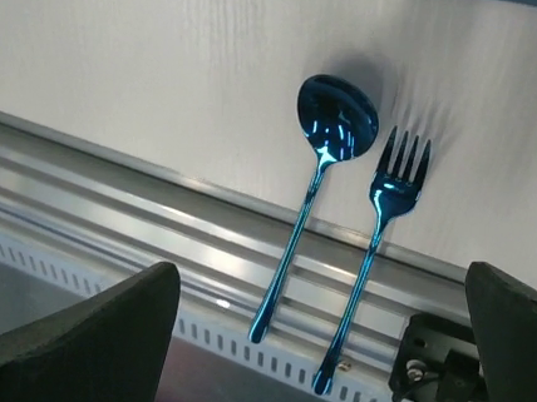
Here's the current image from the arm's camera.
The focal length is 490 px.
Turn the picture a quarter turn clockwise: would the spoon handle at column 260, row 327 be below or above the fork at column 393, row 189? above
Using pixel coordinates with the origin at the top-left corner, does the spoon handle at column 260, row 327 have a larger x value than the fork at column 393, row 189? no
